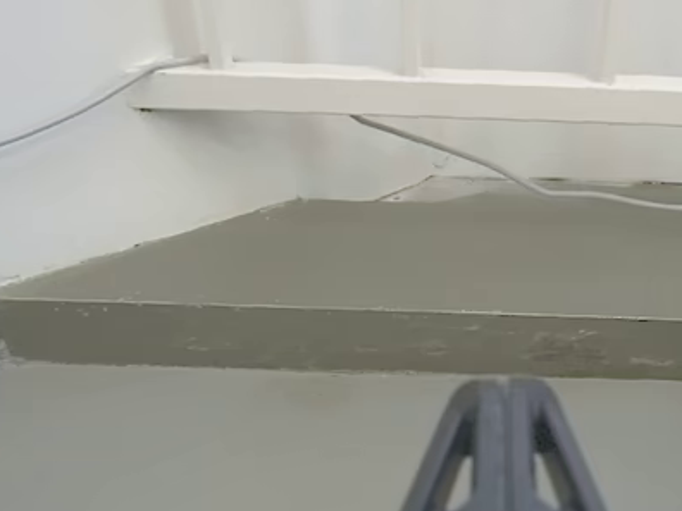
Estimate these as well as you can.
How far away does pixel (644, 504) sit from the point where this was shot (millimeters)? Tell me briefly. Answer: About 662 mm.
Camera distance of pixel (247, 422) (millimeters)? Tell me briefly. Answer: Maybe 804 mm.
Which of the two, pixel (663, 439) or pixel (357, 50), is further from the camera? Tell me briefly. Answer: Pixel (357, 50), by depth.
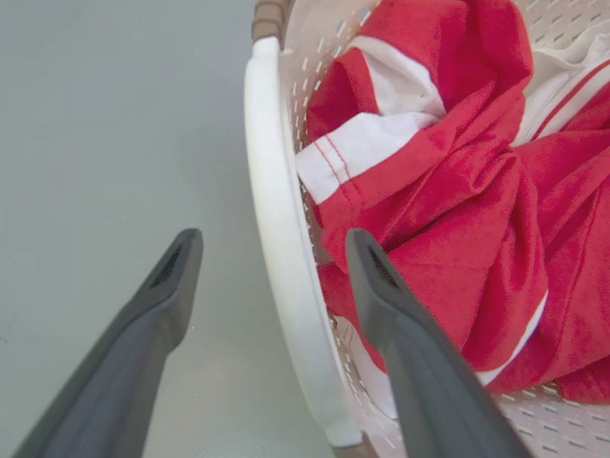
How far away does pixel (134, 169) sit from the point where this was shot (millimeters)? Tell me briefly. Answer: About 221 mm.
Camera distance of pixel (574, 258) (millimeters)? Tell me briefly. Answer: Maybe 158 mm.
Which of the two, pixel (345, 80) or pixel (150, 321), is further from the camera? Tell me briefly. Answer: Pixel (345, 80), by depth.
